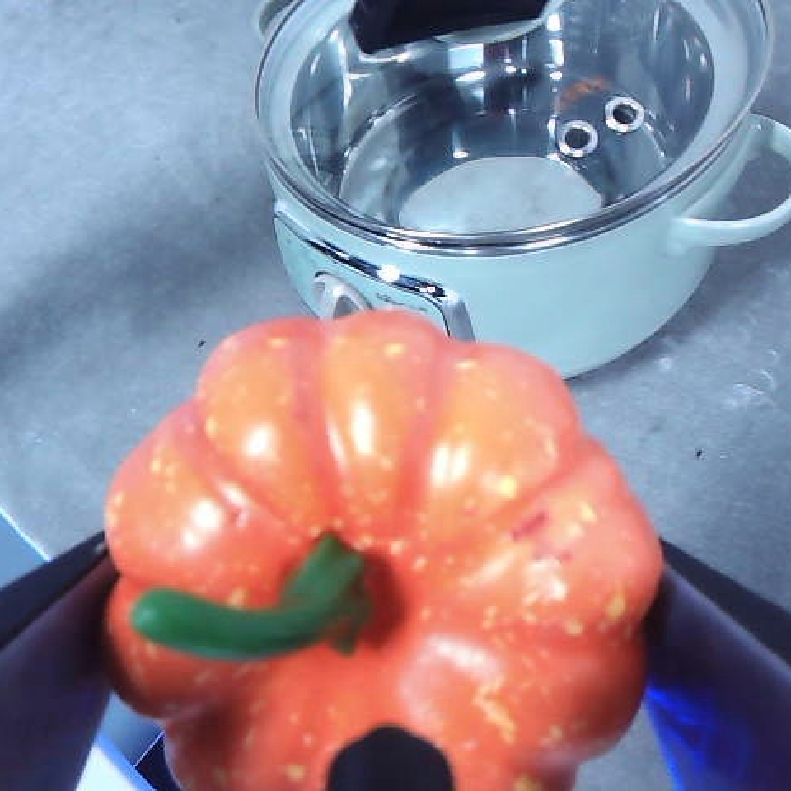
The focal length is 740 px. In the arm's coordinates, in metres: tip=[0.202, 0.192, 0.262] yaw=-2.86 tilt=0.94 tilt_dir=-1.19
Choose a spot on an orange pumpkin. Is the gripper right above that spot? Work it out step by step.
Orange pumpkin: pixel (381, 552)
Spot straight below the gripper: (376, 536)
Error right in the image ~ 0.005 m
Error up in the image ~ -0.018 m
Image right, in the arm's axes = (cos(yaw), sin(yaw)) = (cos(-2.86), sin(-2.86)) = (-0.961, -0.278)
Image up, in the arm's axes = (-sin(yaw), cos(yaw)) = (0.278, -0.961)
Move = error right * image right + error up * image up = 0.005 * (-0.961, -0.278) + (-0.018) * (0.278, -0.961) = (-0.010, 0.016) m
Goal = tip + move = (0.202, 0.192) + (-0.010, 0.016) = (0.192, 0.208) m
Distance to move = sqrt((-0.010)**2 + 0.016**2) = 0.019 m
Lined up (within 0.02 m)? 0.019 < 0.02, so yes
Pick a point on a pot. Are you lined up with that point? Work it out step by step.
Pot: pixel (529, 248)
Spot straight below the gripper: (376, 536)
Error right in the image ~ 0.050 m
Error up in the image ~ 0.169 m
Image right, in the arm's axes = (cos(yaw), sin(yaw)) = (cos(-2.86), sin(-2.86)) = (-0.961, -0.278)
Image up, in the arm's axes = (-sin(yaw), cos(yaw)) = (0.278, -0.961)
Move = error right * image right + error up * image up = 0.050 * (-0.961, -0.278) + 0.169 * (0.278, -0.961) = (-0.001, -0.176) m
Goal = tip + move = (0.202, 0.192) + (-0.001, -0.176) = (0.201, 0.016) m
Distance to move = sqrt((-0.001)**2 + (-0.176)**2) = 0.176 m
Lined up (within 0.02 m)? 0.176 >= 0.02, so no
